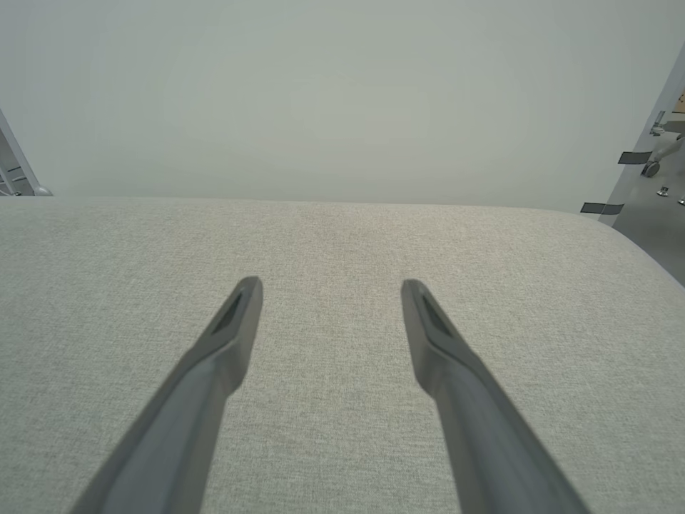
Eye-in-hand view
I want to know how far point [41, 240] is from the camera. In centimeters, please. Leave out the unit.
36
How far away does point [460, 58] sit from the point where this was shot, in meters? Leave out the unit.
0.50
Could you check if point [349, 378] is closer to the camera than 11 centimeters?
nope
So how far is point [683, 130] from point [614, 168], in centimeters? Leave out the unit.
140
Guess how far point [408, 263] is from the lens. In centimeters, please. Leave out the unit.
35
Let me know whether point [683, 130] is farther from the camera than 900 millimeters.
yep
